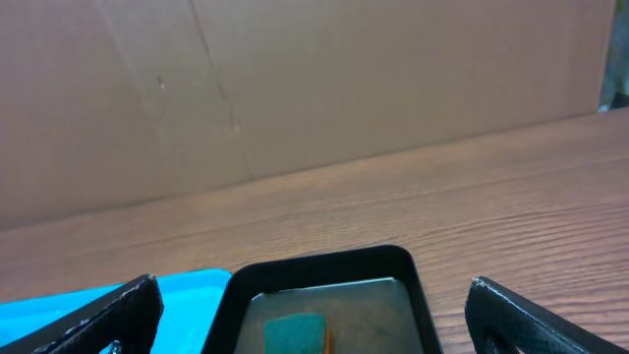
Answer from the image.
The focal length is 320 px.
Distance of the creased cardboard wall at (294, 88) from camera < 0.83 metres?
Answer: Yes
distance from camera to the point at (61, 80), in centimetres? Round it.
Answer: Approximately 57 centimetres
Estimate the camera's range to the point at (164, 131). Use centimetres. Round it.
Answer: Approximately 61 centimetres
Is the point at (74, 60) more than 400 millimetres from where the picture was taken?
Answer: Yes
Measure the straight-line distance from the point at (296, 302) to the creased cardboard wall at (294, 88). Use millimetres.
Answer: Approximately 373 millimetres
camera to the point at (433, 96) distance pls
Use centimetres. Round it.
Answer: Approximately 57 centimetres
